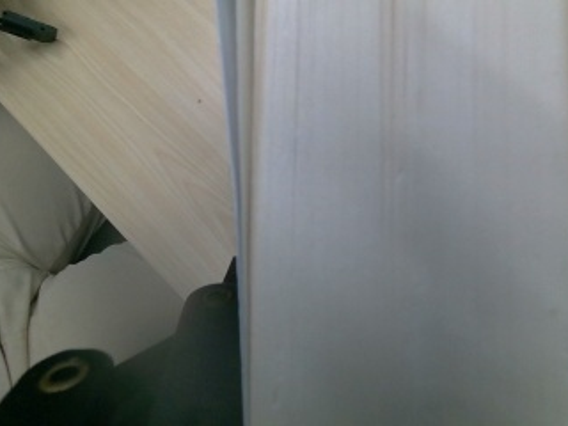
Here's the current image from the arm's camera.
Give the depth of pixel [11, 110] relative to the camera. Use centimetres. 38.0 centimetres or so.
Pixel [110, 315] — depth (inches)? Estimated at 16.2 inches.
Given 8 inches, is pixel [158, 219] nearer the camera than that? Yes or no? No.
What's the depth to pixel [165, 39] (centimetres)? It's about 36.2 centimetres away.
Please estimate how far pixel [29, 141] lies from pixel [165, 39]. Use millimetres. Roughly 226 millimetres in a straight line.
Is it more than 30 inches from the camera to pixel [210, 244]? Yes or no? No.
